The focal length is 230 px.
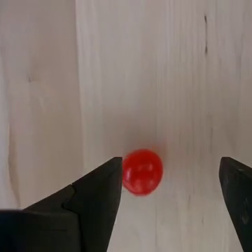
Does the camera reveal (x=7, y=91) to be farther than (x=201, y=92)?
Yes

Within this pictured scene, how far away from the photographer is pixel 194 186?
12.9 centimetres

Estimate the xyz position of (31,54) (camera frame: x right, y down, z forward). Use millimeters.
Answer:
(-54, -41, 137)

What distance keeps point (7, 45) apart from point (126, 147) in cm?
9.0

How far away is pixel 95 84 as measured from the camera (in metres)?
0.132

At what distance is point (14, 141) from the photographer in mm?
147

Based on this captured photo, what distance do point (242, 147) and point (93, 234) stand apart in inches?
3.64

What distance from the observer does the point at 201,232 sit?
132 mm

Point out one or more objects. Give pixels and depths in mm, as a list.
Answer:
- glossy round red berry (141,171): 117 mm

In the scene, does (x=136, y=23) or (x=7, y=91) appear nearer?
(x=136, y=23)

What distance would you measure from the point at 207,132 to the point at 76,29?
92 millimetres

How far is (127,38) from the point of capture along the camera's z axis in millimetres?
124

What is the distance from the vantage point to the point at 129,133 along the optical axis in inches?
5.19

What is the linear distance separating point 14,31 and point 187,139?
116 mm

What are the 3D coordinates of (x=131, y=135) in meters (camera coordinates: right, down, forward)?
(0.003, 0.005, 0.132)

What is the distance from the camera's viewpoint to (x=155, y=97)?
126 mm

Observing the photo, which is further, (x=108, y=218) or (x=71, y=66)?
(x=71, y=66)

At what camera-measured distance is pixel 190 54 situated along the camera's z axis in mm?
119
